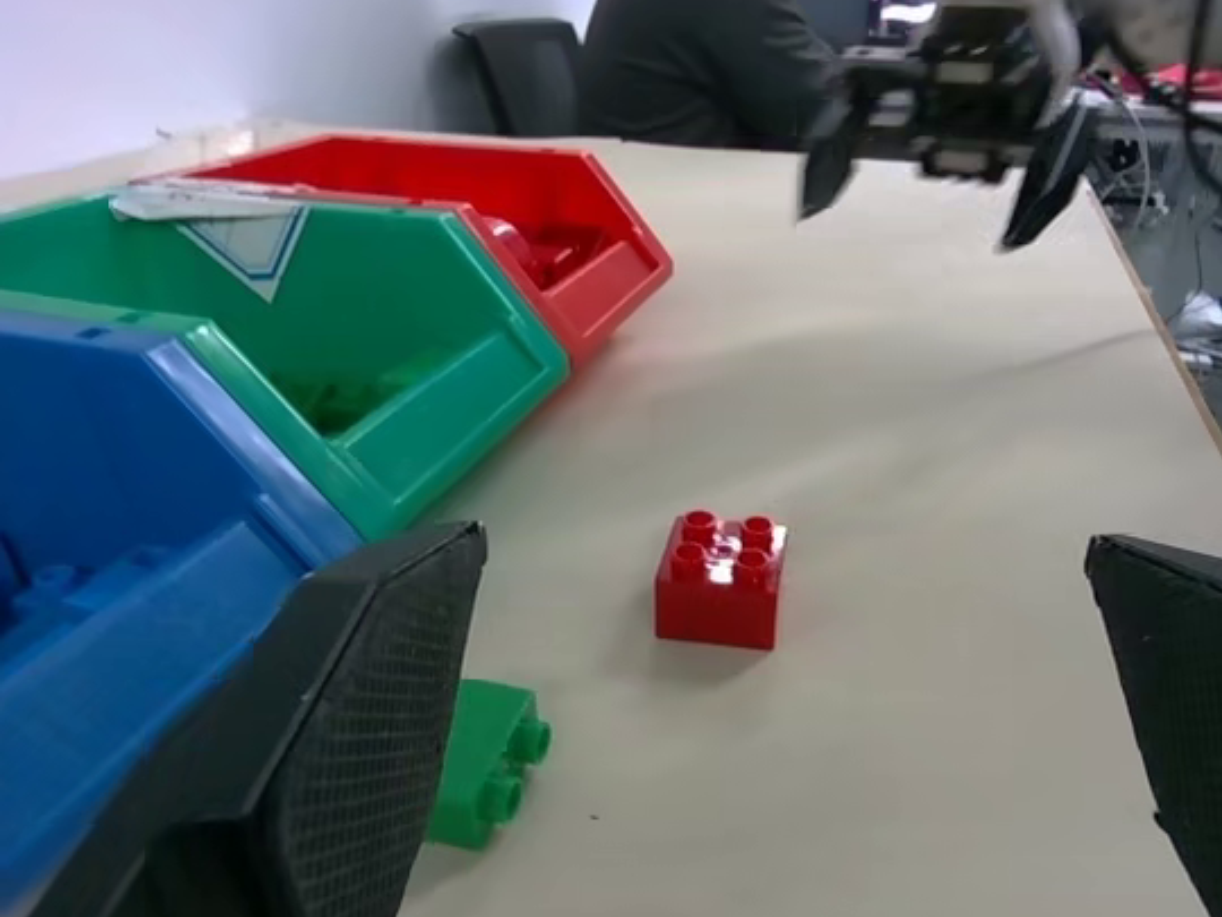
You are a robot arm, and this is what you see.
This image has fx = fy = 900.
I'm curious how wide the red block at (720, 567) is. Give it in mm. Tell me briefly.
A gripper closing on the red block at (720, 567) needs an opening of about 31 mm.
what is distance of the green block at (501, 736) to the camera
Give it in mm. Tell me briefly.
The green block at (501, 736) sits 178 mm from the camera.
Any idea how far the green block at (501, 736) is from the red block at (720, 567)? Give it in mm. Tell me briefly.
The green block at (501, 736) and the red block at (720, 567) are 71 mm apart.
